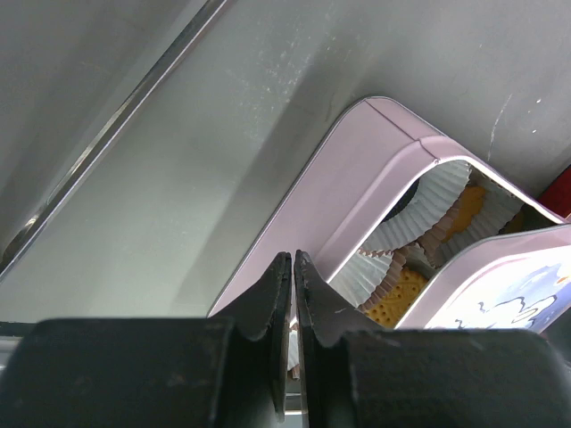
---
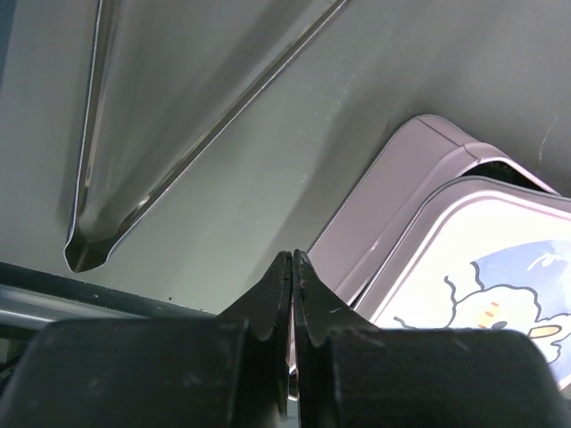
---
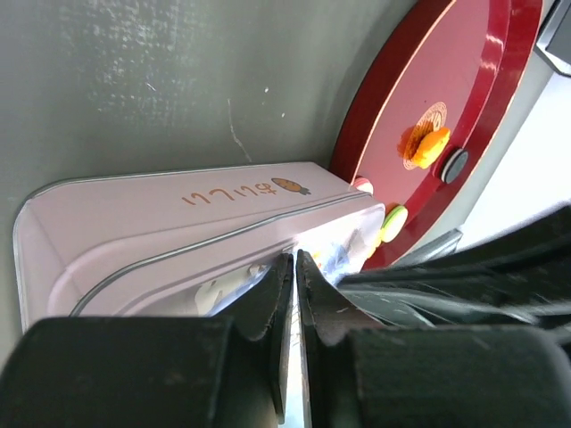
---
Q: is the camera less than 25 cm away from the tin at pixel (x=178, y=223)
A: Yes
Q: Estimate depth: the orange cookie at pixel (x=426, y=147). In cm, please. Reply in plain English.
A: From where the picture was taken, the orange cookie at pixel (x=426, y=147) is about 32.8 cm away.
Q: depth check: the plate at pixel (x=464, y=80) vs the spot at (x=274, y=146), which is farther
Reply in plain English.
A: Between the plate at pixel (x=464, y=80) and the spot at (x=274, y=146), the greater distance from the camera belongs to the plate at pixel (x=464, y=80).
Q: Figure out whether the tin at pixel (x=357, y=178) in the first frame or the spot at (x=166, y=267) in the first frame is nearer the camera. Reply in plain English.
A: Of the spot at (x=166, y=267) in the first frame and the tin at pixel (x=357, y=178) in the first frame, the shallower in depth is the tin at pixel (x=357, y=178) in the first frame.
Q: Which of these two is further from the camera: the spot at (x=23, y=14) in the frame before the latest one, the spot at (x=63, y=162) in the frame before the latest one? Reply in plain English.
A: When the spot at (x=23, y=14) in the frame before the latest one and the spot at (x=63, y=162) in the frame before the latest one are compared by camera distance, the farther is the spot at (x=63, y=162) in the frame before the latest one.
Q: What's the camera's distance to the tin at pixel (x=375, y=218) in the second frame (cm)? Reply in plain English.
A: The camera is separated from the tin at pixel (x=375, y=218) in the second frame by 17.4 cm.
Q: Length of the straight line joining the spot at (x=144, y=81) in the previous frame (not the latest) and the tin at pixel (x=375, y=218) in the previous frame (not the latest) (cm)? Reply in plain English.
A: The estimated distance from the tin at pixel (x=375, y=218) in the previous frame (not the latest) to the spot at (x=144, y=81) in the previous frame (not the latest) is 12.6 cm.
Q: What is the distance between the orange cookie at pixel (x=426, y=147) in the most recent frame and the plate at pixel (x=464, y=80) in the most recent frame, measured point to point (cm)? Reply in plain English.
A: Measured in 3D, the distance from the orange cookie at pixel (x=426, y=147) in the most recent frame to the plate at pixel (x=464, y=80) in the most recent frame is 8.1 cm.
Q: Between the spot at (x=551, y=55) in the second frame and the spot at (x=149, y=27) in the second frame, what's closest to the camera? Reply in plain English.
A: Of the spot at (x=551, y=55) in the second frame and the spot at (x=149, y=27) in the second frame, the one in front from the camera's view is the spot at (x=149, y=27) in the second frame.
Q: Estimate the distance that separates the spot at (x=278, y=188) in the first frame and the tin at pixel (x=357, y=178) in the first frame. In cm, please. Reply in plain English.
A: The actual distance between the spot at (x=278, y=188) in the first frame and the tin at pixel (x=357, y=178) in the first frame is close to 4.8 cm.
